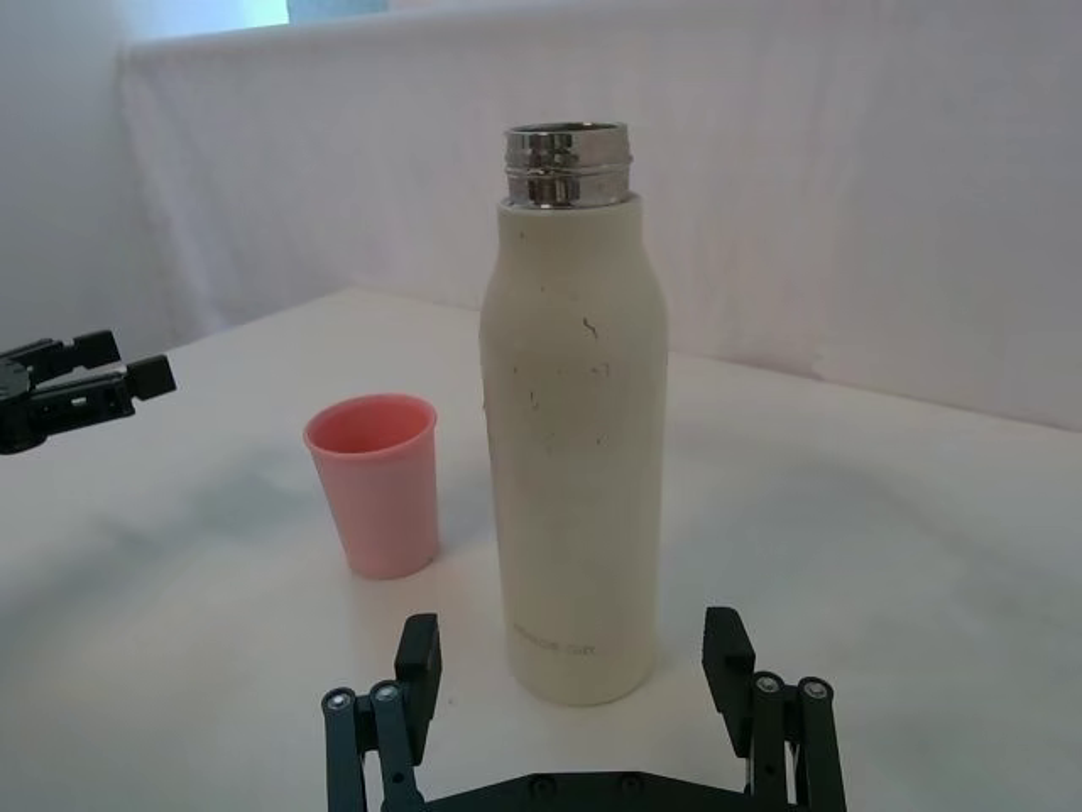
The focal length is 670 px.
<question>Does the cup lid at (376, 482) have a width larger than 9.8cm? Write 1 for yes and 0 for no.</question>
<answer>0</answer>
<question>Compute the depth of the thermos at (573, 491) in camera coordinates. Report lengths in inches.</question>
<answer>9.1in</answer>
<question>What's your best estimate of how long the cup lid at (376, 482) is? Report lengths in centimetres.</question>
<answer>10.1cm</answer>
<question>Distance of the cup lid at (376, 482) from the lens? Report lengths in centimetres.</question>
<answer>32.4cm</answer>
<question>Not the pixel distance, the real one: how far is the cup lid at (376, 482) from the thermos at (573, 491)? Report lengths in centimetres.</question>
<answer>13.1cm</answer>
